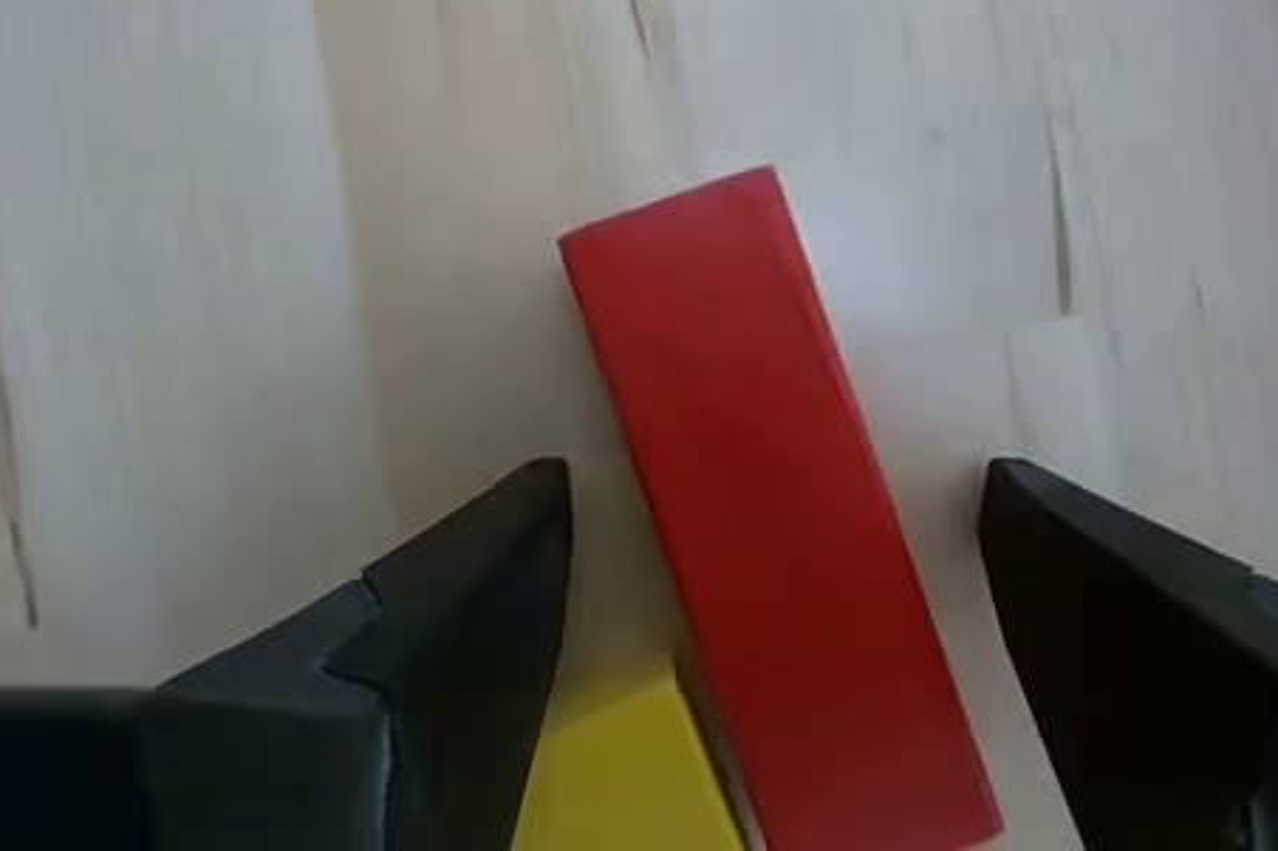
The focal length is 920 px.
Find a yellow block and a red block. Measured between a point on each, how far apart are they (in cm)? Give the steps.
Yellow block: at (623, 793), depth ≈ 9.7 cm
Red block: at (829, 679), depth ≈ 8.8 cm
Offset in the image plane ≈ 2.6 cm
Depth offset = 9.7 − 8.8 = 0.9 cm
Distance = √(offset in the image plane² + depth offset²) = √(2.6² + 0.9²) = 2.8 cm
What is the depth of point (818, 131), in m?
0.108
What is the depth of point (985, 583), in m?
0.107
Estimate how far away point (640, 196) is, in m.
0.107
